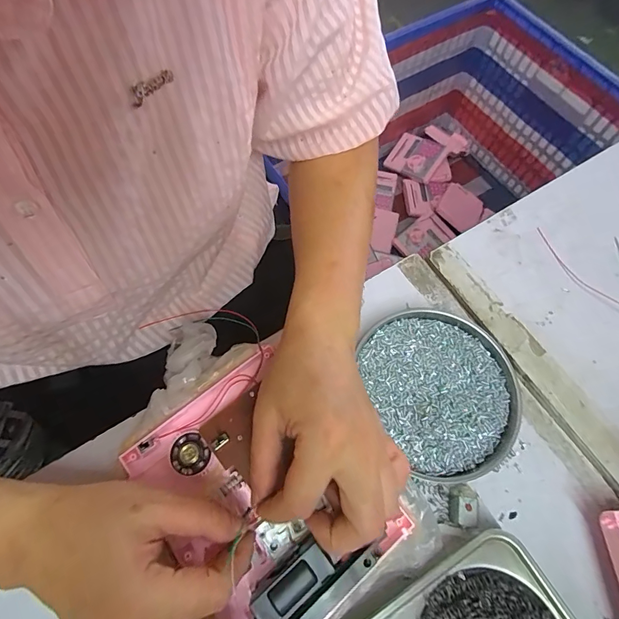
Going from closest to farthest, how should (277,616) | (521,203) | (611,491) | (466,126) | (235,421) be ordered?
1. (277,616)
2. (235,421)
3. (611,491)
4. (521,203)
5. (466,126)

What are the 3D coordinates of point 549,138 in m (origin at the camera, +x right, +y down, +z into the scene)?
(0.648, -0.465, 1.066)

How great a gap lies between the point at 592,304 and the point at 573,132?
87.9cm

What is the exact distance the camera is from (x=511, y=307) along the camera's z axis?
36.9cm

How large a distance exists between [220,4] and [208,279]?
0.723 ft

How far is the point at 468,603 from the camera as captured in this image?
0.862 ft

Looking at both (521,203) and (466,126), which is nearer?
(521,203)

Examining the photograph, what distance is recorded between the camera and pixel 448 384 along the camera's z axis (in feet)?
1.11

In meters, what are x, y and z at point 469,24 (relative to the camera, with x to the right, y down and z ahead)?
(0.453, -0.809, 1.107)

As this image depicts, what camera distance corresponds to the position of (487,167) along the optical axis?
1285 millimetres

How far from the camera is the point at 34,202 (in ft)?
0.67

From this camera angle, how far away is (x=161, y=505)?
0.713ft

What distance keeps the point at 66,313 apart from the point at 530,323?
14.82 inches

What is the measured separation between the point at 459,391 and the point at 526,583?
0.435 feet

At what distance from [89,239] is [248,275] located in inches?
6.43

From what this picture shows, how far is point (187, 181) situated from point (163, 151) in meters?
0.02

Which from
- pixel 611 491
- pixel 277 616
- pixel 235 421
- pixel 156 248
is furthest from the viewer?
pixel 611 491

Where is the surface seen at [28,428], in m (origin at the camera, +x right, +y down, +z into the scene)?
(-0.568, 0.239, 0.784)

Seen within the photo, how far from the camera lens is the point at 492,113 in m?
1.17

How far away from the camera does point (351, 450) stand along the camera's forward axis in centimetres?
22.3

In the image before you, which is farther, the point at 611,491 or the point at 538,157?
the point at 538,157

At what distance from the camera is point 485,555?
10.82 inches

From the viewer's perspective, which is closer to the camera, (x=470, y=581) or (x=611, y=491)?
(x=470, y=581)
